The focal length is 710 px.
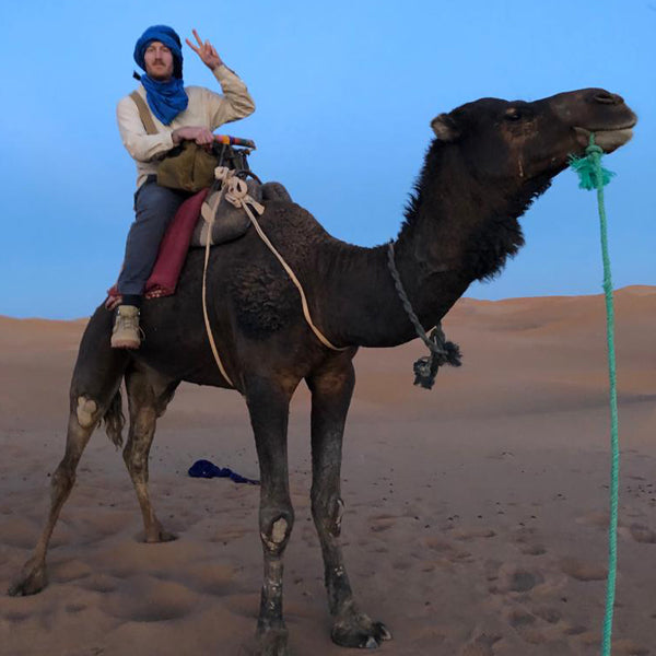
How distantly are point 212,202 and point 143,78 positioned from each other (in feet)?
3.39

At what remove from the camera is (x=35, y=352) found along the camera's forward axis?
71.6ft

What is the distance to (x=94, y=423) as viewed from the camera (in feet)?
16.6

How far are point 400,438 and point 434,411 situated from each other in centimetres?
387

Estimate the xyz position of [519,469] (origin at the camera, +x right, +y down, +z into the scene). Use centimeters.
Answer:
(253, 186, 935)

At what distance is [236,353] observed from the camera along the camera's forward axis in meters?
3.92

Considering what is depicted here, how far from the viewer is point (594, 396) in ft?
54.0

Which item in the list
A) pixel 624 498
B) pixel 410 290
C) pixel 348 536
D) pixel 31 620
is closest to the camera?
pixel 410 290

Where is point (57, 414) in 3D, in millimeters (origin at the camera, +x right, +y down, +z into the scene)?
(-5656, 1817, 14852)

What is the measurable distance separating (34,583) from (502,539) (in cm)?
357

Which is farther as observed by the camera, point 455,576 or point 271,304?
point 455,576

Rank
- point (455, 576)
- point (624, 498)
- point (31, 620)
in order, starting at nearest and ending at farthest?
1. point (31, 620)
2. point (455, 576)
3. point (624, 498)

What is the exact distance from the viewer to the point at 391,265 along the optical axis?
11.1 feet

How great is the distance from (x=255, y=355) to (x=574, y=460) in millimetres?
7296

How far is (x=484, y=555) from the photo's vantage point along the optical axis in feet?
17.7

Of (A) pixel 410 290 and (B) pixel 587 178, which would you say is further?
(A) pixel 410 290

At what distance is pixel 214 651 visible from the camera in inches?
149

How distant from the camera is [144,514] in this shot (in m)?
5.70

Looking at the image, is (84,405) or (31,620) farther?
(84,405)

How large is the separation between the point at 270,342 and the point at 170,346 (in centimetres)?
89

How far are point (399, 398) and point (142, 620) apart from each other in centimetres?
1384

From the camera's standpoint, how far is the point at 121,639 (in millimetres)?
3895

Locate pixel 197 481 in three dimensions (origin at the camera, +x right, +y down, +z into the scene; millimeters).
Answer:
(-1570, 1846, 8539)
